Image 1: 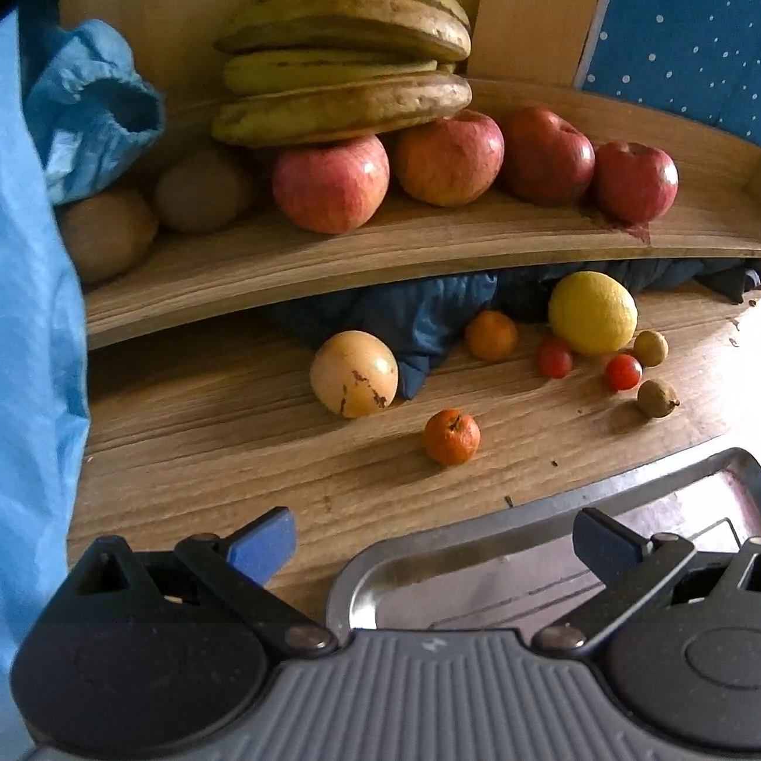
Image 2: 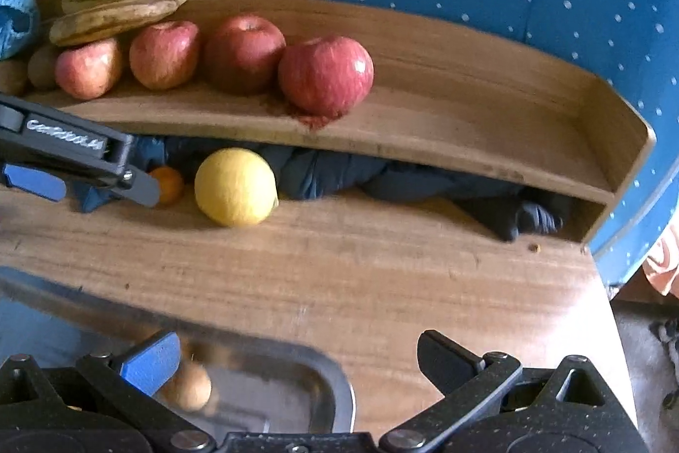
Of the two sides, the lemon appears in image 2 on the left.
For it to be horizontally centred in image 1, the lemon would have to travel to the left.
